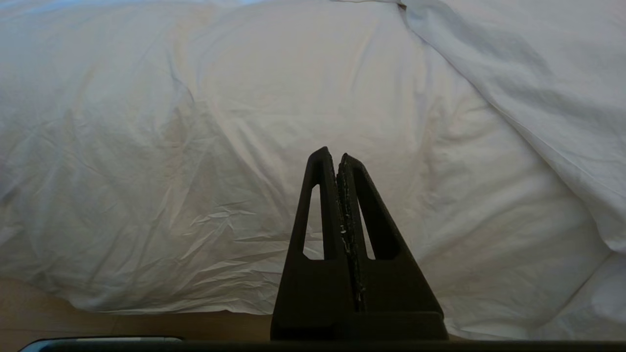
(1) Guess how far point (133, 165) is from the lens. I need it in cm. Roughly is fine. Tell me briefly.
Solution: The depth of point (133, 165) is 41 cm.
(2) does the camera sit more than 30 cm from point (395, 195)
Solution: yes
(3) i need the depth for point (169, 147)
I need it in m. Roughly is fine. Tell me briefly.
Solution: In camera coordinates, point (169, 147) has a depth of 0.40 m.
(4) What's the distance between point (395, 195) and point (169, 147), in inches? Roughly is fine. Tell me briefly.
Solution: The actual distance between point (395, 195) and point (169, 147) is close to 11 in.
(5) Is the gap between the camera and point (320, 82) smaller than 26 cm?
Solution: no
